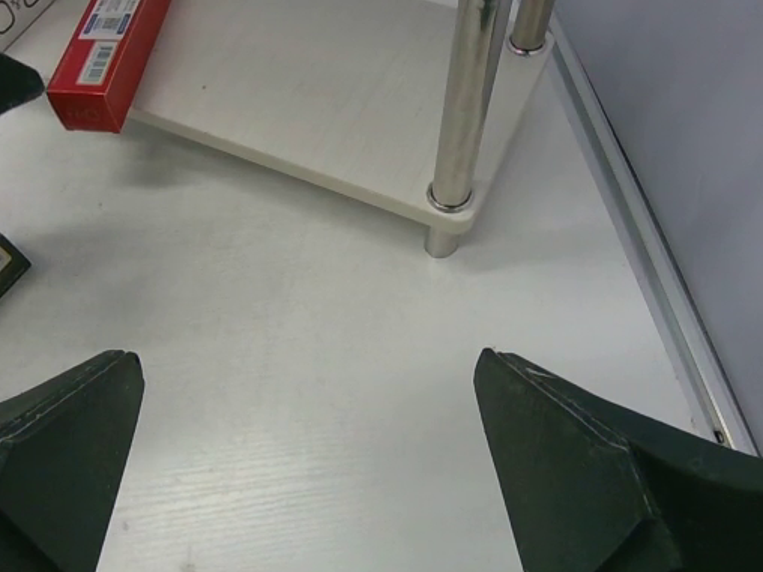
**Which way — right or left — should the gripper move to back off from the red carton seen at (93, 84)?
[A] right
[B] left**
A

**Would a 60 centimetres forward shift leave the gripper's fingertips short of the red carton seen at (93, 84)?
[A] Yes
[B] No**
B

